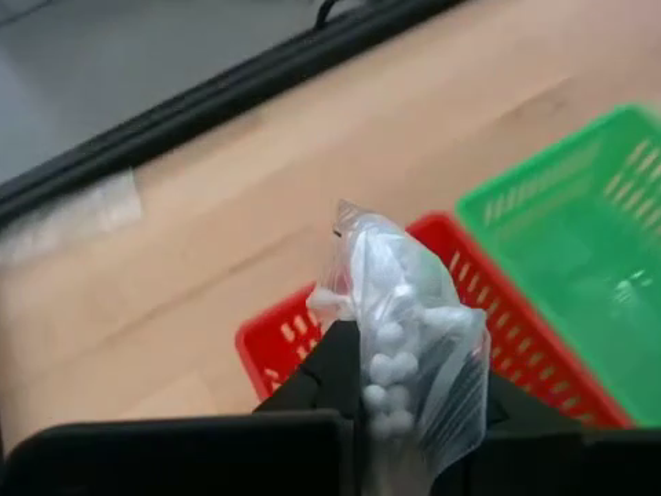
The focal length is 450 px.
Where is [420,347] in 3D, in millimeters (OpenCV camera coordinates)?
(16, 18, 79)

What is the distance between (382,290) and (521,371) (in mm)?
127

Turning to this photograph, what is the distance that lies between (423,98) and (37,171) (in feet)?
0.914

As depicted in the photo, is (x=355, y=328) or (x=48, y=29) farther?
(x=48, y=29)

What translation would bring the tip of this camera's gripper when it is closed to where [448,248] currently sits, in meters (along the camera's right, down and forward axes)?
(0.041, -0.020, 0.095)

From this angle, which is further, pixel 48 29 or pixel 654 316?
pixel 48 29

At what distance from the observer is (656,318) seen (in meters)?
0.222

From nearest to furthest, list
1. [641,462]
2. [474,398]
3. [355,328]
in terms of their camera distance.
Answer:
[641,462], [474,398], [355,328]

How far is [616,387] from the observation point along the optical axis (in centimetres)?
21.0

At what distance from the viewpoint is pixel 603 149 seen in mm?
228

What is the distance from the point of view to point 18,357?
266mm

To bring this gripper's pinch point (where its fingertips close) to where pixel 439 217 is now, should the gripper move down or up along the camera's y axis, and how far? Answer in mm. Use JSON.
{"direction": "up", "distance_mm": 34}

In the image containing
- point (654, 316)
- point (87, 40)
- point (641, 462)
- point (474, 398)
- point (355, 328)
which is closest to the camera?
point (641, 462)

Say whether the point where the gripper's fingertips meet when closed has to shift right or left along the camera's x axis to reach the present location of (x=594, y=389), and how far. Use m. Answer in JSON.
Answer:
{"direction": "right", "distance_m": 0.085}

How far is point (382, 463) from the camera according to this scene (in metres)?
0.072

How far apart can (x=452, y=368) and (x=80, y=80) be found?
2.075 metres

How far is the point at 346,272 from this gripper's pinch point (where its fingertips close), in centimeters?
1.7

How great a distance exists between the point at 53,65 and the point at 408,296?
2207mm

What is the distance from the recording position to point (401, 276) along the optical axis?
0.314 ft

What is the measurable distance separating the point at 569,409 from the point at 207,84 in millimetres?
315

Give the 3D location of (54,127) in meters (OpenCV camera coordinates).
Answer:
(-1.004, -0.439, 1.643)

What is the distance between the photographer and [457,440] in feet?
0.207

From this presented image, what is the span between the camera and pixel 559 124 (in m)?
0.288

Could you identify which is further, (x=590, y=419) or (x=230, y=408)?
(x=230, y=408)

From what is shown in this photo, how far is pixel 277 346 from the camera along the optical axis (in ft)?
0.658

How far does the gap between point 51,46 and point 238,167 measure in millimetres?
2091

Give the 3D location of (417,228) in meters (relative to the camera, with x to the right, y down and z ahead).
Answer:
(0.040, -0.009, 0.203)
